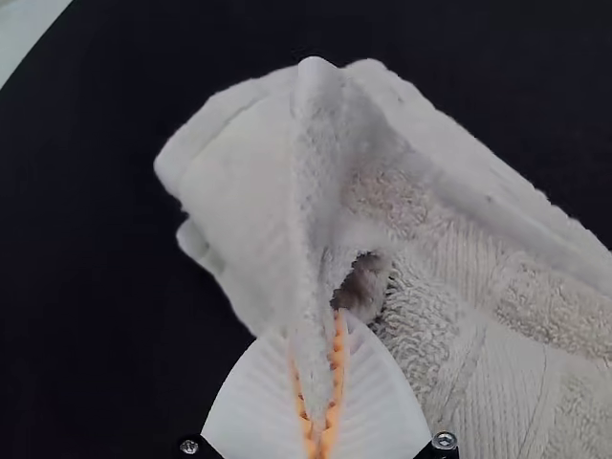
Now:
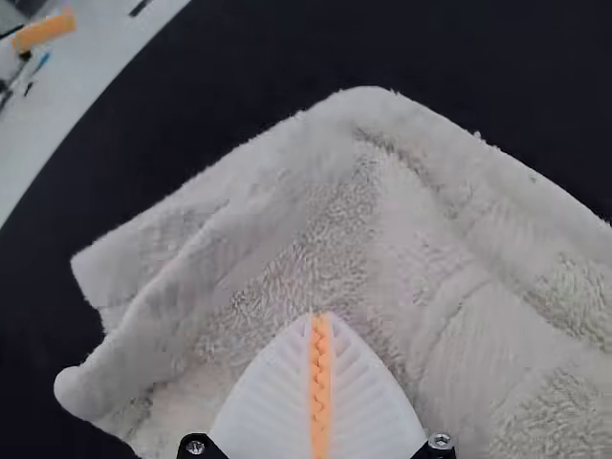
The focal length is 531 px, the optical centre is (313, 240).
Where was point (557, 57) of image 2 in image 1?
[488, 20]
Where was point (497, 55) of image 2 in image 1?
[437, 14]
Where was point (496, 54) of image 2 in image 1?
[437, 14]
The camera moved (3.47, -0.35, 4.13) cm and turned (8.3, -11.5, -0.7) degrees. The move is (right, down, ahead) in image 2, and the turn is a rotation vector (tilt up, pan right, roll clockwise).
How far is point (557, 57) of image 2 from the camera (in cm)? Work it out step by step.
In image 1: (488, 20)
Lens distortion: too large to triangulate
Estimated depth ≈ 16.1 cm
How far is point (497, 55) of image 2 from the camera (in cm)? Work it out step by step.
In image 1: (437, 14)
Lens distortion: too large to triangulate
Estimated depth ≈ 17.8 cm
